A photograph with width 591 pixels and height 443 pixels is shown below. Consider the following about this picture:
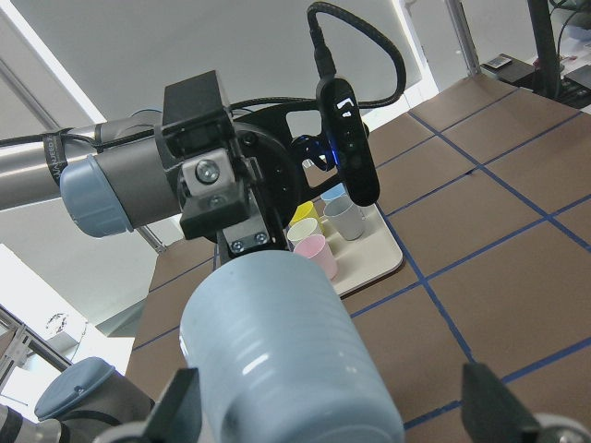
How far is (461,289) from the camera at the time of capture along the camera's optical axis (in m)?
0.726

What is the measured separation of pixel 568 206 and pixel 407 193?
1.148 ft

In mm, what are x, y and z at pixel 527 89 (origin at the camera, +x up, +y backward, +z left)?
(342, -1123, -599)

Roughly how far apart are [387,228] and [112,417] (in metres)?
0.632

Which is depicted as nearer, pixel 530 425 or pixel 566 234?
pixel 530 425

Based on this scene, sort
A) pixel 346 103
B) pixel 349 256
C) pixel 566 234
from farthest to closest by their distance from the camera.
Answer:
pixel 349 256, pixel 566 234, pixel 346 103

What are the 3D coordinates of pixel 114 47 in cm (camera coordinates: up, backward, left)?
(77.9, -193.6, 84.9)

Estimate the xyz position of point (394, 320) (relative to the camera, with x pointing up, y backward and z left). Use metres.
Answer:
(-0.178, -0.745, -0.164)

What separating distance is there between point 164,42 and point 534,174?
1723 millimetres

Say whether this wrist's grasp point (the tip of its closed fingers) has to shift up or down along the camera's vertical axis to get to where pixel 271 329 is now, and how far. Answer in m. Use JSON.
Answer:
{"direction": "up", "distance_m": 0.020}

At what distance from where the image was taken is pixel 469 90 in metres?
1.270

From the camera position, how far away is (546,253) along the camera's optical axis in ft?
2.279

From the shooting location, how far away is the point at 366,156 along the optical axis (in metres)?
0.286

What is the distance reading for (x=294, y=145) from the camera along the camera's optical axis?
31.2cm

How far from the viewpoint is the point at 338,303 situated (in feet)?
0.608

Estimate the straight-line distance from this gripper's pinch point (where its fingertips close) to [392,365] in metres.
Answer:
0.564

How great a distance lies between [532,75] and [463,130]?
10.09 inches

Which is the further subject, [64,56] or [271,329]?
[64,56]

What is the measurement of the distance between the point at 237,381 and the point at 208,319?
0.039 m

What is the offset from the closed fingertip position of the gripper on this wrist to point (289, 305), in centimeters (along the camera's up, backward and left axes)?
(2.6, -0.8, 1.5)

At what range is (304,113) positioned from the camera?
369 mm

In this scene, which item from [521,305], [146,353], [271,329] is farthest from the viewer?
[146,353]

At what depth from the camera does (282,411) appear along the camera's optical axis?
0.415ft

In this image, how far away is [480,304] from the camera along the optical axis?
2.242 ft

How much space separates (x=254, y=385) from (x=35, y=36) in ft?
7.419

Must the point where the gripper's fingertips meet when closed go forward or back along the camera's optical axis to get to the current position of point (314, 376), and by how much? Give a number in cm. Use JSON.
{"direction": "back", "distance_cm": 2.4}

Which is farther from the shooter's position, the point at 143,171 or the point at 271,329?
the point at 143,171
